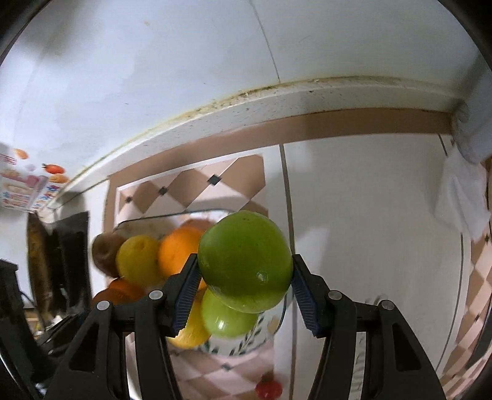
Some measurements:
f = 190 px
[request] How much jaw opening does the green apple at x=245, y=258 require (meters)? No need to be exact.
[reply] 0.05 meters
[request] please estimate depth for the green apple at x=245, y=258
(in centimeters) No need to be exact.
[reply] 9 centimeters
